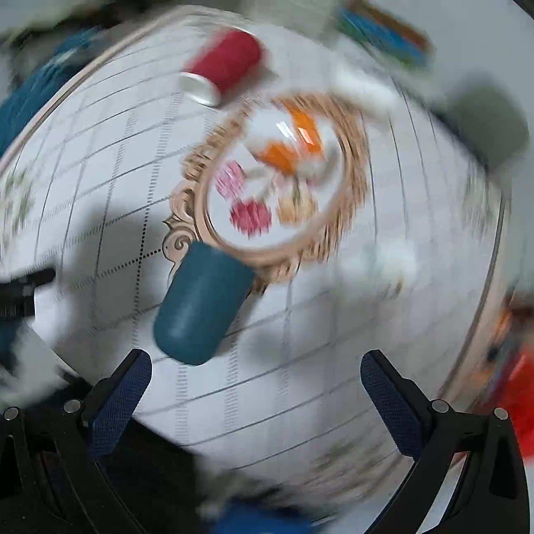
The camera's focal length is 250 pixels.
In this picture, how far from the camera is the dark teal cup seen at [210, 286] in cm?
around 24.7 centimeters
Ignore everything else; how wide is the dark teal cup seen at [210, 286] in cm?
around 7.7 centimeters
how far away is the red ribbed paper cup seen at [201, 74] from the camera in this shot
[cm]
around 27.7 centimeters
